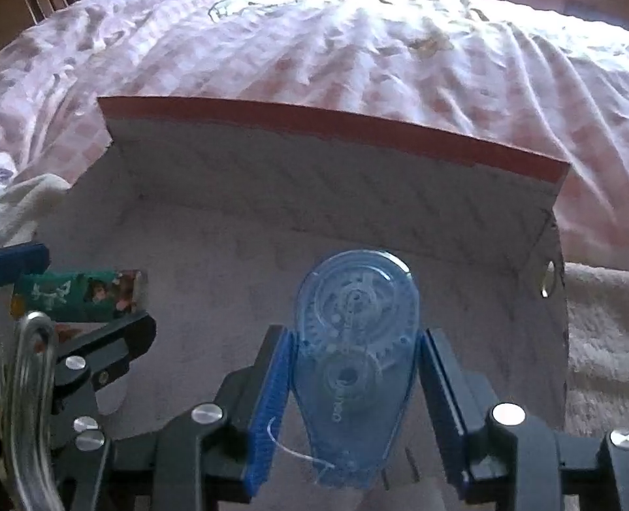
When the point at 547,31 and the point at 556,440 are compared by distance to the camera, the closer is the point at 556,440.
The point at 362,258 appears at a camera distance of 5.1 inches.
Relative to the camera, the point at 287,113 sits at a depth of 7.2 inches.
